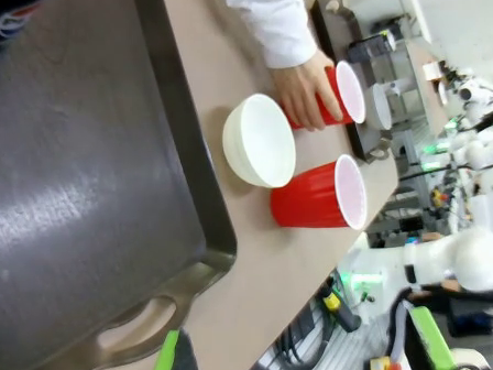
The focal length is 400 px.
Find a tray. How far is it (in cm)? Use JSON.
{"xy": [77, 206], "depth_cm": 28.4}
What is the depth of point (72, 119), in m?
0.29
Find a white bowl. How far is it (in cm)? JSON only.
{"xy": [258, 138], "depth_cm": 46.4}
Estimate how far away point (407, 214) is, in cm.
278.1
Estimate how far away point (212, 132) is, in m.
0.46
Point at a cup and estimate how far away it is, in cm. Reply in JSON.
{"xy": [327, 196], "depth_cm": 47.7}
